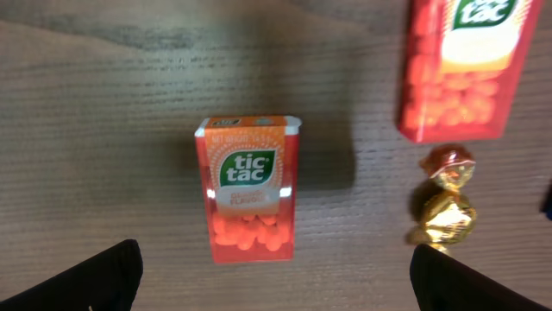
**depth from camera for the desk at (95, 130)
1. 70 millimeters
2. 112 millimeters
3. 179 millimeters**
2. 112 millimeters

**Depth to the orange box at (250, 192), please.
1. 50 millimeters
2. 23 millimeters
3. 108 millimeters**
3. 108 millimeters

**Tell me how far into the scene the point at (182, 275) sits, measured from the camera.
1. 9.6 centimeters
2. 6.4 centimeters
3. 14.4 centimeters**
3. 14.4 centimeters

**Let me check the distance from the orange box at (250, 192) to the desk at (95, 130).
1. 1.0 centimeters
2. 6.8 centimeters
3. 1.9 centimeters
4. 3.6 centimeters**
2. 6.8 centimeters

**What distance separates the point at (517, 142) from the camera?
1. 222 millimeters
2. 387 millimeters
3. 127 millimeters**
3. 127 millimeters

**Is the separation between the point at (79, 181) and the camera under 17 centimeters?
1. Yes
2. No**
1. Yes

